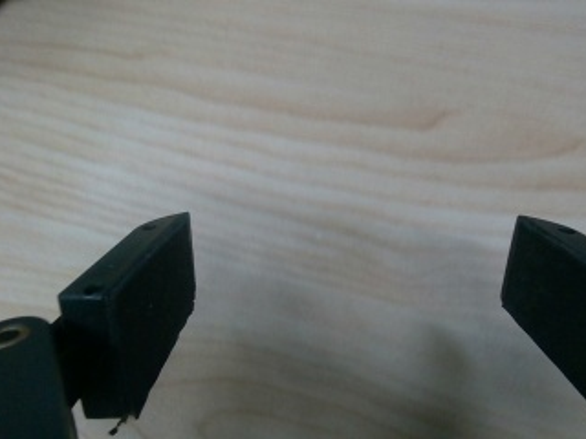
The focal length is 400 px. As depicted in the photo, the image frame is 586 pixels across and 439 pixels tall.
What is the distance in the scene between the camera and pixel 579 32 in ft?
0.594

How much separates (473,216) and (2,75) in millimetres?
200

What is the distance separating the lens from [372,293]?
12.3 cm

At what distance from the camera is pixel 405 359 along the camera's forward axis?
11.3cm

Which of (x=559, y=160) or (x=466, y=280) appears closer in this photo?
(x=466, y=280)

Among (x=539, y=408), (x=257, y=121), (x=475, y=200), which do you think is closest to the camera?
(x=539, y=408)

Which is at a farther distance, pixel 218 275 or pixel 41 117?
pixel 41 117

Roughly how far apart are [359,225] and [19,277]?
0.363ft

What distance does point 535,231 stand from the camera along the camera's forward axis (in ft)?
0.274

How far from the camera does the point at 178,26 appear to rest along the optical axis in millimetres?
189

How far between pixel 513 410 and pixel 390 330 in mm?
38

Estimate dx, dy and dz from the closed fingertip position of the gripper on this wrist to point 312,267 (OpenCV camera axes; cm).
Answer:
(-0.7, 0.9, 1.5)

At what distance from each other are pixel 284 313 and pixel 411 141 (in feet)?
0.267

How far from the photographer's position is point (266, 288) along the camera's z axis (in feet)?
0.409

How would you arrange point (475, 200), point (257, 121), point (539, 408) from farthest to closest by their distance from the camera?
point (257, 121), point (475, 200), point (539, 408)

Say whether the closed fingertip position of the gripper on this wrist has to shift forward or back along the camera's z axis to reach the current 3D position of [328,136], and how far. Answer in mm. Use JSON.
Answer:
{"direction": "forward", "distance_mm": 41}

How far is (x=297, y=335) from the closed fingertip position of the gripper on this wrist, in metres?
0.031

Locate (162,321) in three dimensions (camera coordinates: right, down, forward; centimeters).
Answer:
(-2.6, 2.0, 7.9)

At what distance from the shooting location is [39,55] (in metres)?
0.181

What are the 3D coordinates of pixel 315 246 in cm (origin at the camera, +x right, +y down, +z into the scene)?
(0.8, 0.9, 13.1)

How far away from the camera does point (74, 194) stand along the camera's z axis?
144 millimetres

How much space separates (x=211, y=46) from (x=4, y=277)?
12.3cm

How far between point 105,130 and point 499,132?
154 mm

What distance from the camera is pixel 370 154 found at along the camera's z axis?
148mm

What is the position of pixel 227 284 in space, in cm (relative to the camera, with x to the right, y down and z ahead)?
(-2.0, 2.0, 12.6)

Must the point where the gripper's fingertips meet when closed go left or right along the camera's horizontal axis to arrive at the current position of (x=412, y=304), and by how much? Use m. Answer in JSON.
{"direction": "right", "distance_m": 0.023}

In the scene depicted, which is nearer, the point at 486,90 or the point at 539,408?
the point at 539,408
